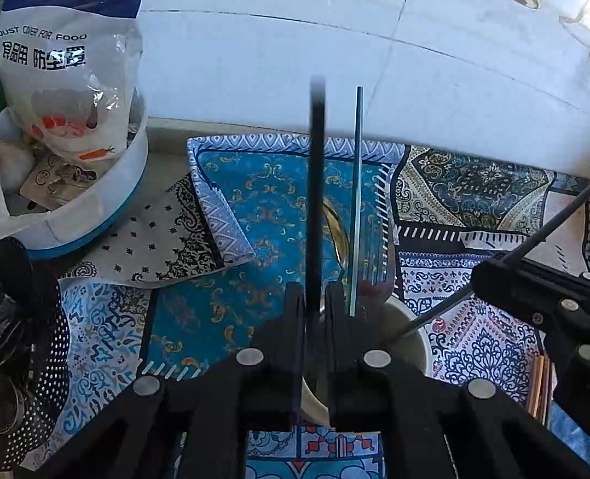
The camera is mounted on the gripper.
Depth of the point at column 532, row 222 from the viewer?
39.1 cm

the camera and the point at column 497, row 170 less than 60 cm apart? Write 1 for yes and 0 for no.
1

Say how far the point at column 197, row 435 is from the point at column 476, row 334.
32.1 cm

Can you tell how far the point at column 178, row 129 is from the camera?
33.8 cm

